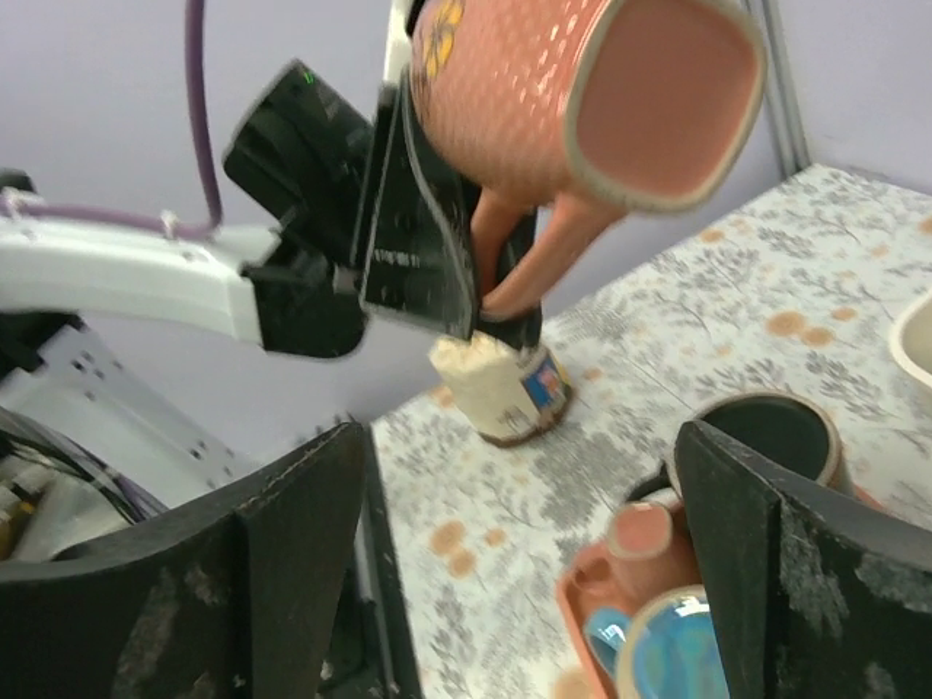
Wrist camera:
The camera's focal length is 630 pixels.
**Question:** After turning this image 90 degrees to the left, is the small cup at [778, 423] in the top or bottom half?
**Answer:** top

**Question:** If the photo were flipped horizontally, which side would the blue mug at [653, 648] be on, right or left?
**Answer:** left

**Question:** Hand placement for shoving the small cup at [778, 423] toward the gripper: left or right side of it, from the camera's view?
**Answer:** right

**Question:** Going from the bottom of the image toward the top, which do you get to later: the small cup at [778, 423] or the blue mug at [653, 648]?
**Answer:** the small cup

